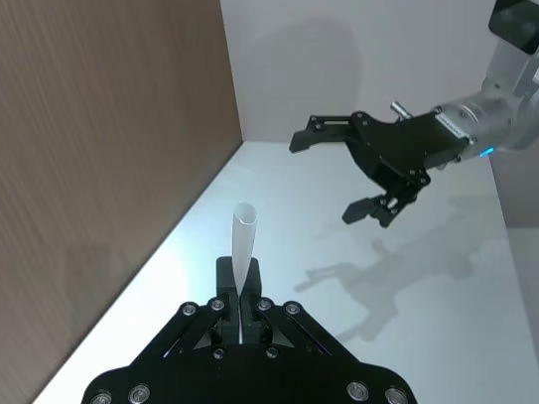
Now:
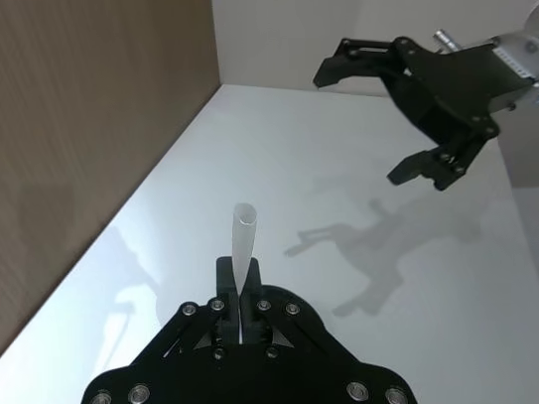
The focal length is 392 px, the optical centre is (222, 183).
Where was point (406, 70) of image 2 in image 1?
[361, 137]
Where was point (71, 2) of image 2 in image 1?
[116, 88]
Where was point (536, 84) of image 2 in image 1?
[471, 142]
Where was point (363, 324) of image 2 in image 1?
[361, 349]
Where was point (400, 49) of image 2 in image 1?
[355, 121]
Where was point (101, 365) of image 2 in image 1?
hidden
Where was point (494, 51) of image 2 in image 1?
[437, 117]
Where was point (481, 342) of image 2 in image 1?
[466, 365]
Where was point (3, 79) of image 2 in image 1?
[65, 150]
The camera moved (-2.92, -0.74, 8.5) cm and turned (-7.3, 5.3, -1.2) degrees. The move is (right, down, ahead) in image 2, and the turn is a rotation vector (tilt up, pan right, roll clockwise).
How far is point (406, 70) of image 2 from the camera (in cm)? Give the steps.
Match in image 1: (361, 137)
Lens distortion: small
Corrected for the turn = (361, 137) rotated by (7.3, -5.3, 1.2) degrees = (325, 90)
Disparity in x = 325 - 406 = -81 px
Pixels from centre = 325 - 222 = 103 px
Depth = (focal length * move right - pixels from centre * move ahead) / disparity = (392 * (-2.92) - 103 * 8.5) / (-81) = (-1144.64 - 875.5) / (-81) = -2020.14 / (-81) = 24.9 cm
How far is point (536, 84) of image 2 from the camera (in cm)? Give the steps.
Match in image 1: (471, 142)
Lens distortion: small
Corrected for the turn = (471, 142) rotated by (7.3, -5.3, 1.2) degrees = (428, 99)
Disparity in x = 428 - 536 = -108 px
Pixels from centre = 428 - 222 = 206 px
Depth = (focal length * move right - pixels from centre * move ahead) / disparity = (392 * (-2.92) - 206 * 8.5) / (-108) = (-1144.64 - 1751) / (-108) = -2895.64 / (-108) = 26.8 cm
